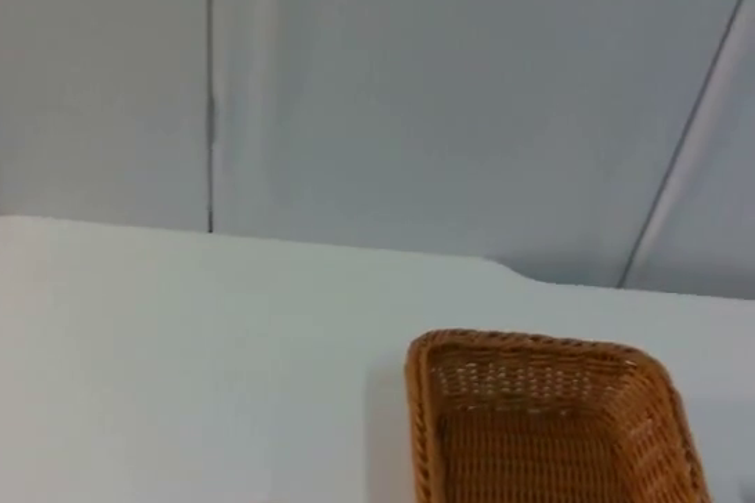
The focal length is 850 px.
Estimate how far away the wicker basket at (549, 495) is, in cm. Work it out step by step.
Actual size ≈ 18.2 cm
Edge pixels: (415, 488), (707, 488)
Size in pixels = 707 - 415 = 292 px
Distance from the camera = focal length × actual size / size in pixels = 850 × 18.2 / 292 = 53.0 cm
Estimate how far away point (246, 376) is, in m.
0.656
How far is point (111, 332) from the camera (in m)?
0.679
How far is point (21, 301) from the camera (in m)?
0.696
